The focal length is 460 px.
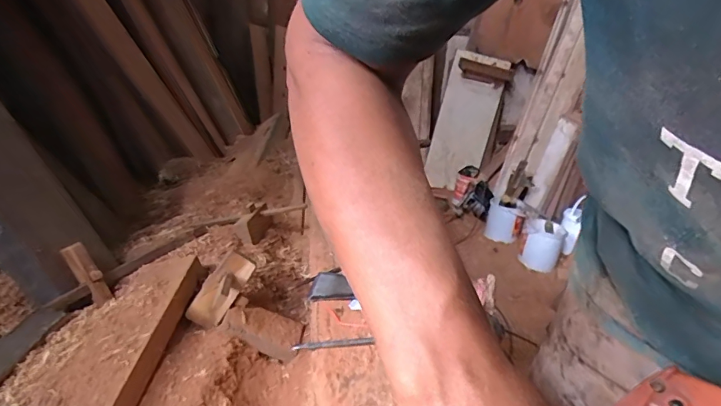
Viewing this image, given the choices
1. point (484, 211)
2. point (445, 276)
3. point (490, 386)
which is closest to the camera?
point (490, 386)

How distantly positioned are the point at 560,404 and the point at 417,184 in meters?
0.370

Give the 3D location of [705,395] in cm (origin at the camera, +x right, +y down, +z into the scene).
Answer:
(21.3, 11.9, 28.6)

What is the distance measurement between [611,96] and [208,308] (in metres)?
0.699

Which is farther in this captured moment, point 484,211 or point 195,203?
point 484,211

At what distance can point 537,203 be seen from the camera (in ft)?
8.031

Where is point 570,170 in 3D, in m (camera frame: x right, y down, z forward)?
(1.088, -0.169, 2.393)

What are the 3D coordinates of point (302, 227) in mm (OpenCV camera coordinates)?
(-157, 66, 1255)

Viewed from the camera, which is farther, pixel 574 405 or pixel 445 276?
pixel 574 405

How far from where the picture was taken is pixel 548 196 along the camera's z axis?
2411 mm

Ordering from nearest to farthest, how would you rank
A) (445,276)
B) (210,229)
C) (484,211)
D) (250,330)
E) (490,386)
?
(490,386), (445,276), (250,330), (210,229), (484,211)

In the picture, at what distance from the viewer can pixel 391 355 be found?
0.242 m

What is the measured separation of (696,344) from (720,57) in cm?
28.4

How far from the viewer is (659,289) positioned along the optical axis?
0.395 m

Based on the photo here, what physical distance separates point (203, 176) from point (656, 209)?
4.750ft

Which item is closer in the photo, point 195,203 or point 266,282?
point 266,282

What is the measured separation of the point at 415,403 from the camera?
0.748ft

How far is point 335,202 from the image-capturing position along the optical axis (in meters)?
0.283

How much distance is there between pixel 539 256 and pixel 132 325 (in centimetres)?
192.0

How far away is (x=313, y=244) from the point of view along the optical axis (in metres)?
0.757

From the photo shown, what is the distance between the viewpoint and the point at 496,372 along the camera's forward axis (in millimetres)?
226

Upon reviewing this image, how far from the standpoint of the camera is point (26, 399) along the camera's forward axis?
2.031ft

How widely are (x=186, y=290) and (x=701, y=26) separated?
76.2 cm
